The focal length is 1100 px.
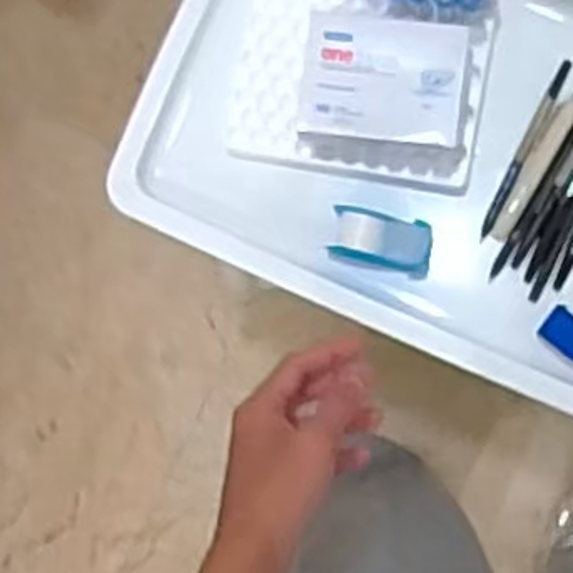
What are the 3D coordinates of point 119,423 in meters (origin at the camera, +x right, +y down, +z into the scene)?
(-0.212, 0.174, 1.433)

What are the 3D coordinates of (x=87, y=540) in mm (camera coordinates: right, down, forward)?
(-248, 318, 1419)

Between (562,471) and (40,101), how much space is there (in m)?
0.81

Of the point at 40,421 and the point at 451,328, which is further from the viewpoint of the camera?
the point at 40,421

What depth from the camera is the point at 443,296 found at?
73.2cm

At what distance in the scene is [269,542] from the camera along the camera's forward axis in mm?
535

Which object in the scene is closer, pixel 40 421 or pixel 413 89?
pixel 413 89

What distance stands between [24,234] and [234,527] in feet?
3.23

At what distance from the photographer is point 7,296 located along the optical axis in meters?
1.44

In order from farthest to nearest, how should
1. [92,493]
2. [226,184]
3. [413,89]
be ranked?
[92,493] → [226,184] → [413,89]

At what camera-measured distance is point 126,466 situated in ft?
4.69

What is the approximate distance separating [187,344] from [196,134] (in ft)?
2.27

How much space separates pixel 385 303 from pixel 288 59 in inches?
7.04

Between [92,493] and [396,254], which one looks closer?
[396,254]

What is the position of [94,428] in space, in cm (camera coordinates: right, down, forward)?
(-24.3, 18.0, 143.3)

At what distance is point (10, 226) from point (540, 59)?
35.10 inches

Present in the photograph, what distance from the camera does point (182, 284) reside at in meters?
1.42

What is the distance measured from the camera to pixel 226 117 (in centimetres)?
75.5

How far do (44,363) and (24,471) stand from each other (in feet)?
0.45

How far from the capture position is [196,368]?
1420mm

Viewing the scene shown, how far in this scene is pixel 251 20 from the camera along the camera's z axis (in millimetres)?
749

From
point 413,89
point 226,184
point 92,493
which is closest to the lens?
point 413,89

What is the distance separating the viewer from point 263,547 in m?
0.53
